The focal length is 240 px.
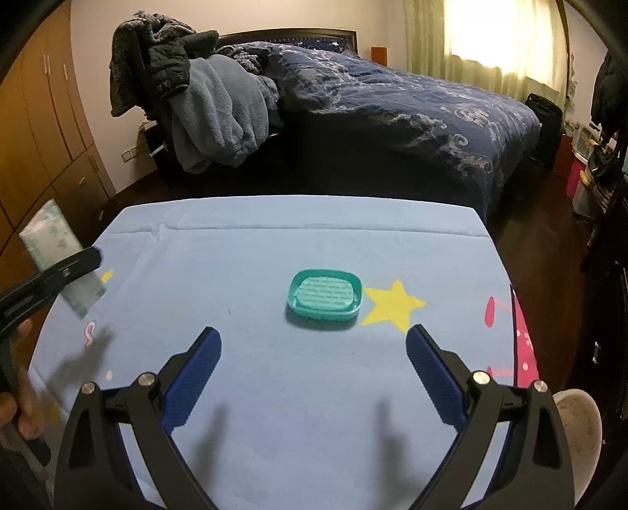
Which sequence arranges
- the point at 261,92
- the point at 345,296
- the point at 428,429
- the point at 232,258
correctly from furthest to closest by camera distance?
the point at 261,92 > the point at 232,258 > the point at 345,296 > the point at 428,429

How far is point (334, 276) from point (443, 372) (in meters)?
0.12

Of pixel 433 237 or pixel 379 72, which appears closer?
pixel 433 237

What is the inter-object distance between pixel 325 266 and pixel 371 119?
1.420 feet

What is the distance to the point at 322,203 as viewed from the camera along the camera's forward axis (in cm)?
27.4

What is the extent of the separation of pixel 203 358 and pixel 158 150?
1.73m

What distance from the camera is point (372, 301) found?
18.0 cm

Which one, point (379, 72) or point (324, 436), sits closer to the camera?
point (324, 436)

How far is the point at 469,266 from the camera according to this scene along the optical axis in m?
0.19

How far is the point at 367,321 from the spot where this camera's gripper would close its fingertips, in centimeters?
5.4

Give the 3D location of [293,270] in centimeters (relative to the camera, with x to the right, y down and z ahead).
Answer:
(-1.8, 0.8, 20.8)

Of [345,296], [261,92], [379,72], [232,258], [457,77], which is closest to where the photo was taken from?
[345,296]

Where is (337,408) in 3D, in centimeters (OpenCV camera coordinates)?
(1.4, 9.0, 12.7)

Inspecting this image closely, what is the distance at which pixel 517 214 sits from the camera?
39.99 inches

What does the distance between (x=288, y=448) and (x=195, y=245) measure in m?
0.22

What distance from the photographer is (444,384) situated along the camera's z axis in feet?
0.23

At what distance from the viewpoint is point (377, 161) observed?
1.703ft

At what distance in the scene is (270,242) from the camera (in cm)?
23.5

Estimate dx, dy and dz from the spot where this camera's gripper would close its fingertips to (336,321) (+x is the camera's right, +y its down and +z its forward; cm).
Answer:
(1.5, 0.7, 4.2)

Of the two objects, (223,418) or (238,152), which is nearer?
(223,418)

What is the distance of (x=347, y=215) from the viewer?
0.25 meters

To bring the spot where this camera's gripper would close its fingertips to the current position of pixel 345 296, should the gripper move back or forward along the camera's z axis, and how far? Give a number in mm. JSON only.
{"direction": "forward", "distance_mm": 45}

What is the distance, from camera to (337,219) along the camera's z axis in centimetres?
25.1

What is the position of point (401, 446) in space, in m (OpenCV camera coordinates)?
(0.052, 0.110, 0.105)

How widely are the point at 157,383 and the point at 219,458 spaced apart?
0.09 meters

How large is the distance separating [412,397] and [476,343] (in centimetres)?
6.6

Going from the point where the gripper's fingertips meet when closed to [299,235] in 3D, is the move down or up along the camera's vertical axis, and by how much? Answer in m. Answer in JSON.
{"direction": "up", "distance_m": 0.061}
